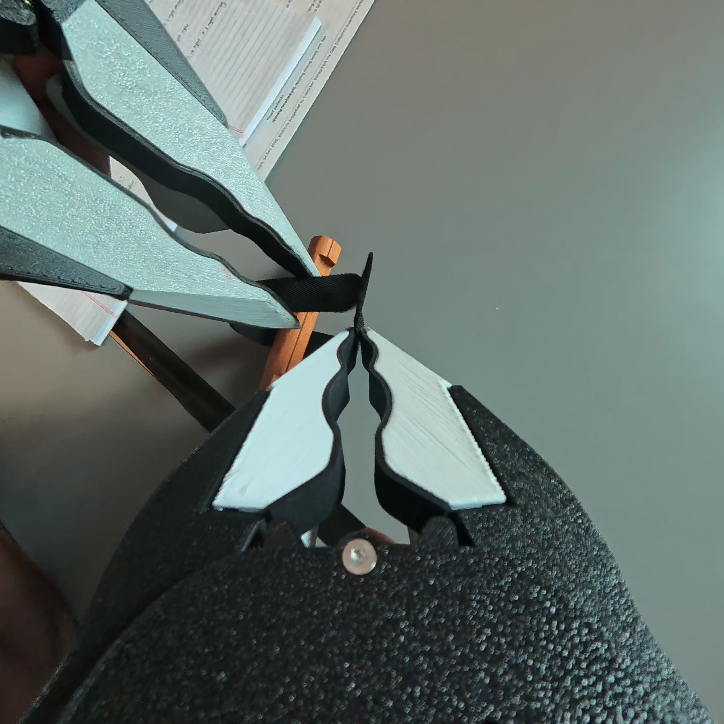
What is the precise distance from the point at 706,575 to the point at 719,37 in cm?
29.9

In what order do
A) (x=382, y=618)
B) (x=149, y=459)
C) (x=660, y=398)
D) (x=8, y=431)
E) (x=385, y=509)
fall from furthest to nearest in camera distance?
1. (x=8, y=431)
2. (x=149, y=459)
3. (x=660, y=398)
4. (x=385, y=509)
5. (x=382, y=618)

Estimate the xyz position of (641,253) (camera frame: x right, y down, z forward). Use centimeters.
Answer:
(15.9, -6.2, 17.3)

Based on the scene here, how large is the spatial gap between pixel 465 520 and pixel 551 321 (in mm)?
157

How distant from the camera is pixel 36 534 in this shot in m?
0.220

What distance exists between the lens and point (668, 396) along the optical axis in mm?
162

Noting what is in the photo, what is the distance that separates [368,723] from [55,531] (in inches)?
11.64

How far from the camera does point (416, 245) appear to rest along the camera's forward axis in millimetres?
197

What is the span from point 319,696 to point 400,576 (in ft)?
0.058

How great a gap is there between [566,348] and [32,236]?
0.224 metres

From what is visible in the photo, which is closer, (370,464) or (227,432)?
(227,432)

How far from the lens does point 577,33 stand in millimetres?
193

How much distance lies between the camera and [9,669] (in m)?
0.167

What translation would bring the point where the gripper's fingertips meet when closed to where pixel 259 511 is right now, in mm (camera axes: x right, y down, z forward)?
(-21, 45, -90)

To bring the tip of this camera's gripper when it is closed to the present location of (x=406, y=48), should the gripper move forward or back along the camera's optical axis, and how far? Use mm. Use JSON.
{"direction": "forward", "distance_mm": 61}

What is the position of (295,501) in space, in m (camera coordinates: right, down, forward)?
(-0.014, 0.030, 0.065)

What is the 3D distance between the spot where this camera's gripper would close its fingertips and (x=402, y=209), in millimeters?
103

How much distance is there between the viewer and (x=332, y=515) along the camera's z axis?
18.5 cm

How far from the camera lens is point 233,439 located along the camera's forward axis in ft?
0.258

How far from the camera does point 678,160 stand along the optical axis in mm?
175

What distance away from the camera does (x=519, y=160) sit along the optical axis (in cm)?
19.1

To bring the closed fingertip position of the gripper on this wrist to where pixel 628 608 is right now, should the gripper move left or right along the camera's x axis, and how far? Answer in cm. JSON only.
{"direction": "right", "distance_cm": 4.3}

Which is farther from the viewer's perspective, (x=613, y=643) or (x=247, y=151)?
(x=247, y=151)

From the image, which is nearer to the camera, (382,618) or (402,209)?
(382,618)

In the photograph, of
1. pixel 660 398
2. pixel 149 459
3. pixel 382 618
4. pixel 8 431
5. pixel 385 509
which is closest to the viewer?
pixel 382 618

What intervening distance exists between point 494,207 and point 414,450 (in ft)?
0.590

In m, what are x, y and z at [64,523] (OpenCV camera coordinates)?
(-0.212, 0.115, 0.217)
